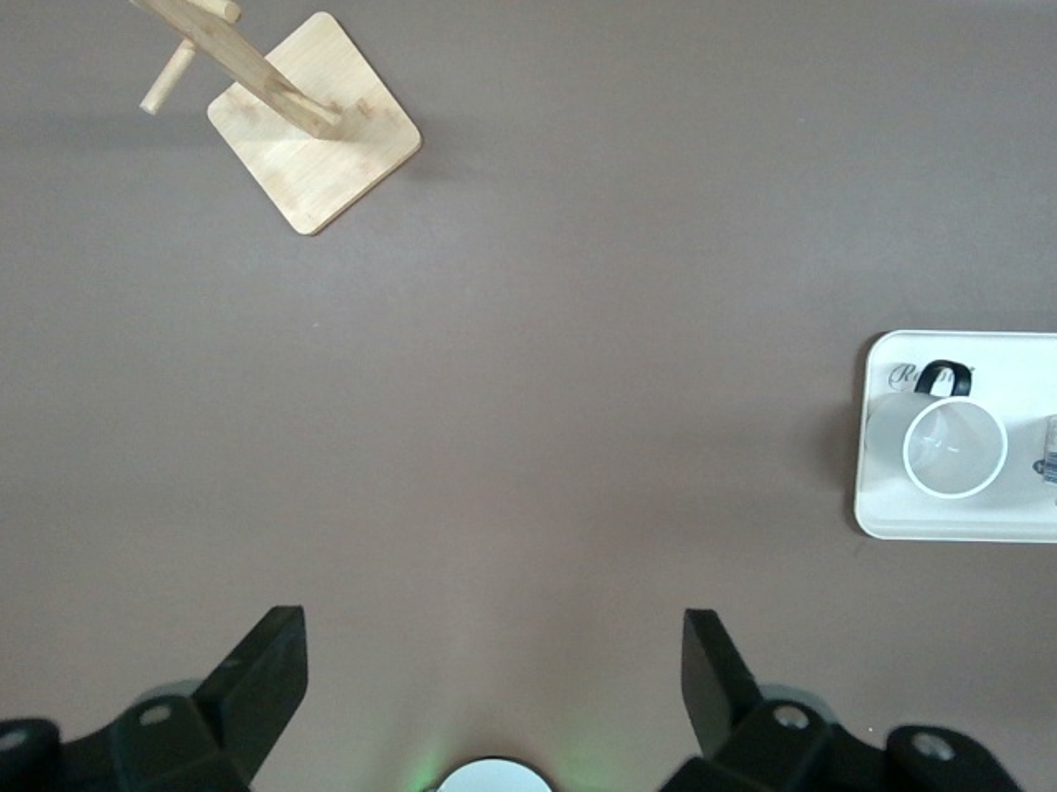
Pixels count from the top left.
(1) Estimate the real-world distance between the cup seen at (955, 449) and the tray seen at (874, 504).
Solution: About 9.6 centimeters.
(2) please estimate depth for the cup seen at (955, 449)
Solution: Maybe 65.3 centimeters.
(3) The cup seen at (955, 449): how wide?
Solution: I'd estimate 9.3 centimeters.
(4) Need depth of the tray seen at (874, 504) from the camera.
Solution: It's about 67.7 centimeters away.
